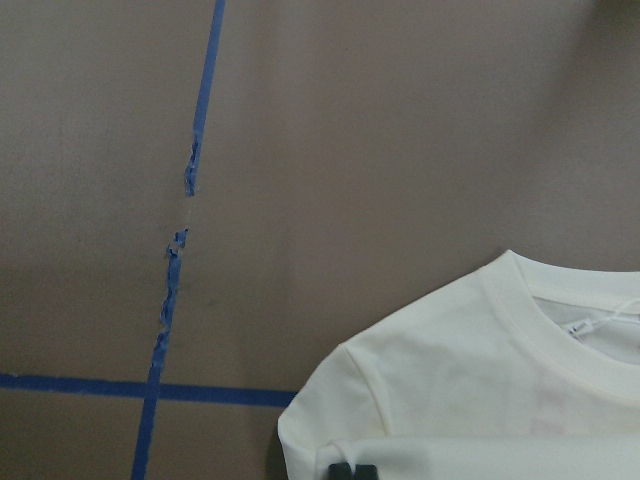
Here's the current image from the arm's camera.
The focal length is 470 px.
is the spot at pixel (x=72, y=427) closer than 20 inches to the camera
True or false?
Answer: True.
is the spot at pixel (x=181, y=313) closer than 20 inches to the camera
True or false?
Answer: True.
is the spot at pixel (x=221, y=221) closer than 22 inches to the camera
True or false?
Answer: True.
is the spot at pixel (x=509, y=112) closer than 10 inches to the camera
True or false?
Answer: False.
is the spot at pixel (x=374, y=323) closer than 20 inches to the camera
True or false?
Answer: True.
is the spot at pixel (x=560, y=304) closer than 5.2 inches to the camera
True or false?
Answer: False.
